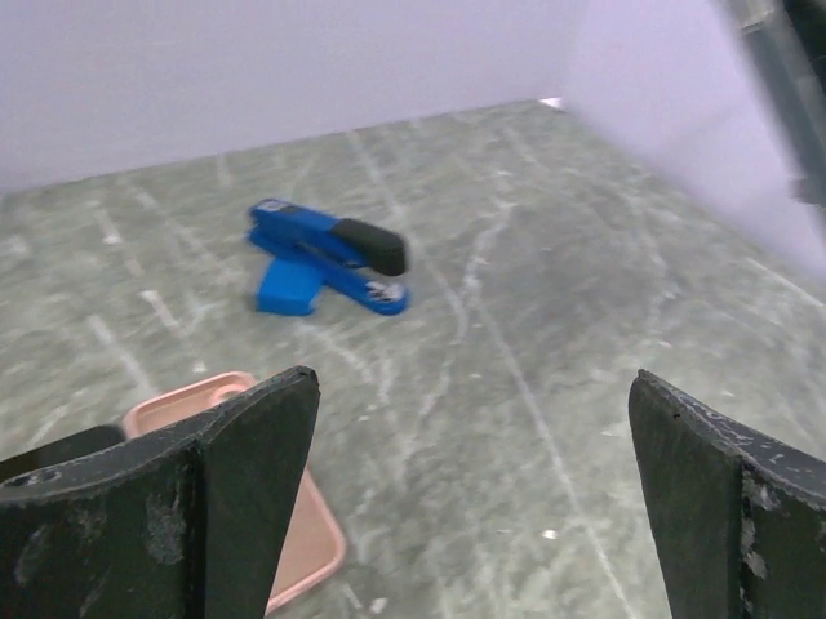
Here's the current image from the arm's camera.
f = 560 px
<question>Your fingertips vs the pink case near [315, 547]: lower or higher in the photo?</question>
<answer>Higher</answer>
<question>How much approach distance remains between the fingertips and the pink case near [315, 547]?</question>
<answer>12 mm</answer>
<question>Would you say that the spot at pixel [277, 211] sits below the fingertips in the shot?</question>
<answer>No</answer>
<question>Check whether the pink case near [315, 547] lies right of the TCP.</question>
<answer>No</answer>
